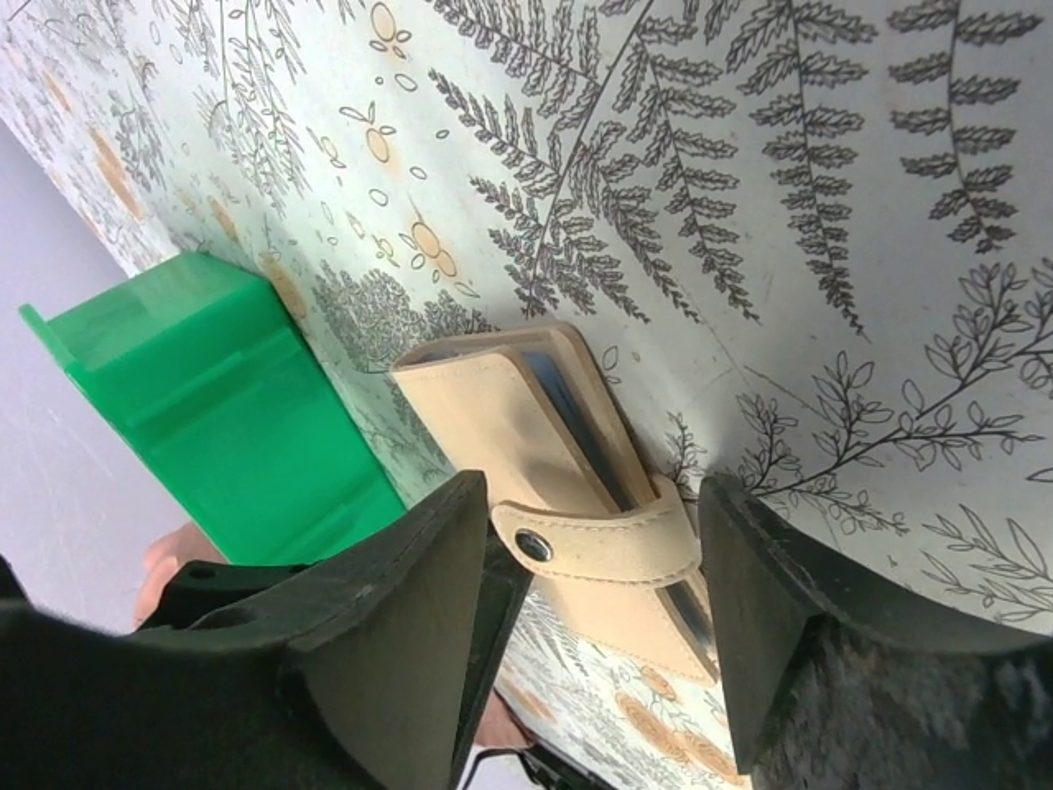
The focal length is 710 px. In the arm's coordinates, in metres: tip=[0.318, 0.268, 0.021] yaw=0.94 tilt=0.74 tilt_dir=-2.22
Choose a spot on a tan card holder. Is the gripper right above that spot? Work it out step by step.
Tan card holder: at (505, 390)
Where the gripper would land: (630, 456)
Gap right in the image ≈ -0.027 m
Gap up in the image ≈ 0.010 m
Image right, in the arm's axes = (cos(yaw), sin(yaw)) = (cos(0.94), sin(0.94)) = (0.590, 0.808)
Image up, in the arm's axes = (-sin(yaw), cos(yaw)) = (-0.808, 0.590)
Move = gap right × image right + gap up × image up = -0.027 × (0.590, 0.808) + 0.010 × (-0.808, 0.590) = (-0.024, -0.016) m
New position = tip + move = (0.318, 0.268) + (-0.024, -0.016) = (0.294, 0.252) m
Distance to move = √((-0.024)² + (-0.016)²) = 0.029 m
Lined up (within 0.02 m)? 0.029 ≥ 0.02, so no
